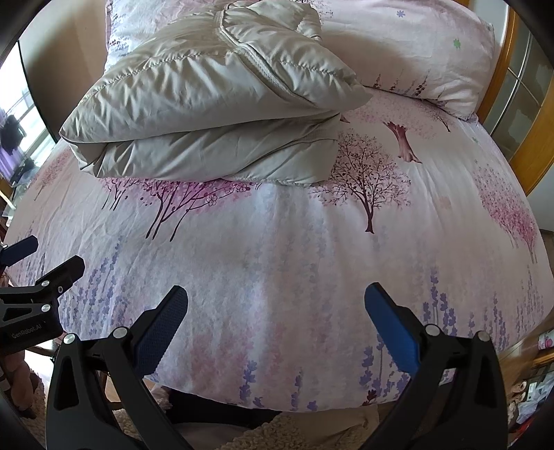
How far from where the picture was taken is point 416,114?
310 millimetres

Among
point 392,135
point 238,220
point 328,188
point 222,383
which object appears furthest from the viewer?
point 392,135

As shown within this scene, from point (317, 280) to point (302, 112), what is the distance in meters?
0.119

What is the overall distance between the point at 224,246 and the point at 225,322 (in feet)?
0.181

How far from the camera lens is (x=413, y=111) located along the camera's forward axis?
312 millimetres

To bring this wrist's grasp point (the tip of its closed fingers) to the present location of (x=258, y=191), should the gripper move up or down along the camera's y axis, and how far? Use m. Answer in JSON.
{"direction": "up", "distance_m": 0.067}

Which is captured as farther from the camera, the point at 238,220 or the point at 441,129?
the point at 441,129

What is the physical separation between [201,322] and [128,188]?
0.498 ft

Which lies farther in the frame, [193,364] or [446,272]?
[446,272]

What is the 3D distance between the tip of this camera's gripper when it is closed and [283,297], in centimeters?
1.2

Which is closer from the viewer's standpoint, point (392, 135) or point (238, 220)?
point (238, 220)

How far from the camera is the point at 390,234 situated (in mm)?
167

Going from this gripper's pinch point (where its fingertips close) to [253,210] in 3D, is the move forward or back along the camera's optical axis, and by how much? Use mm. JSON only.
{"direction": "forward", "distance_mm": 44}

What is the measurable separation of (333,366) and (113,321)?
0.154 metres

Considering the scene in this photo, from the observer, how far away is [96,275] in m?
0.123

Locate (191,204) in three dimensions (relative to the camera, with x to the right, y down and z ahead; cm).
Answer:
(-7.2, -1.9, 17.1)

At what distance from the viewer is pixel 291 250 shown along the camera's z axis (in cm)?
15.6

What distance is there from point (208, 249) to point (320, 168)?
11.7 centimetres

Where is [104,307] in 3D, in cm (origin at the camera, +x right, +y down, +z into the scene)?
(-13.0, 6.1, 11.3)

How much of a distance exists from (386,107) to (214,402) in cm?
45.8

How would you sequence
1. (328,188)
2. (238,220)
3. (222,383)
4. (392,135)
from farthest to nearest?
(392,135) > (328,188) > (238,220) > (222,383)

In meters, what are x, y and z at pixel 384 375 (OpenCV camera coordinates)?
(0.072, 0.099, 0.104)

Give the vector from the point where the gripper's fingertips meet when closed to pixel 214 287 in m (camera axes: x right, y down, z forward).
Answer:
(-0.043, 0.004, 0.007)

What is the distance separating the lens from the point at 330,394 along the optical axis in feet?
0.326

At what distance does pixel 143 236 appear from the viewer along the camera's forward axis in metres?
0.145

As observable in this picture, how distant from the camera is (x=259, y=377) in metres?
0.106

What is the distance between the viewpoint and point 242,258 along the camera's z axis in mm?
150
